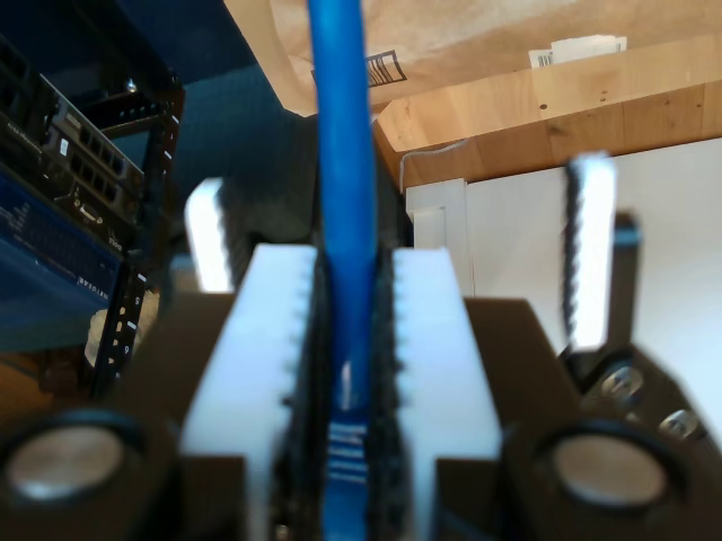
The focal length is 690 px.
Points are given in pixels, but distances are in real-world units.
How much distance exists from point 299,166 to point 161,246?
752 millimetres

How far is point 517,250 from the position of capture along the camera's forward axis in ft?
6.976

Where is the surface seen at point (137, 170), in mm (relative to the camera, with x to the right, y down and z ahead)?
(-196, -83, 584)

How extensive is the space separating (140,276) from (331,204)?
0.507m

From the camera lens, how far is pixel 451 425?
7.0 centimetres

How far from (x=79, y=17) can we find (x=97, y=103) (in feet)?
0.313

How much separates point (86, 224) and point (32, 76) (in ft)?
0.360

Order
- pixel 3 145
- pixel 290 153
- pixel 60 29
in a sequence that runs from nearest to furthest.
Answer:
pixel 3 145 < pixel 60 29 < pixel 290 153

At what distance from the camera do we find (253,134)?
51.64 inches

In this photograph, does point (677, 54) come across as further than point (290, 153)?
No

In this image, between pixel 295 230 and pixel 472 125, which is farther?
pixel 295 230

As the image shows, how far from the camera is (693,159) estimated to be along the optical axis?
2.167 metres

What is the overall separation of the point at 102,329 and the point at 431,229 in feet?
5.965

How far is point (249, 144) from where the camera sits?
1.300 m

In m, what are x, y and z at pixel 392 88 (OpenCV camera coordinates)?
(0.020, -0.160, 0.611)

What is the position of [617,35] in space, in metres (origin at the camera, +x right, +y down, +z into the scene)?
(0.201, -0.189, 0.562)

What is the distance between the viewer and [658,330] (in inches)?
74.17

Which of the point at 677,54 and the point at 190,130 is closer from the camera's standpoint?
the point at 677,54

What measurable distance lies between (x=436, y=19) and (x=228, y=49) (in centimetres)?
21.2

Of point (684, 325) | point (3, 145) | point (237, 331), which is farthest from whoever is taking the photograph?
point (684, 325)

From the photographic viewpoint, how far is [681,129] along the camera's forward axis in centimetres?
218.9

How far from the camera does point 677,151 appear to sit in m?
2.197

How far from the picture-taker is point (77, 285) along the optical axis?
1.658ft
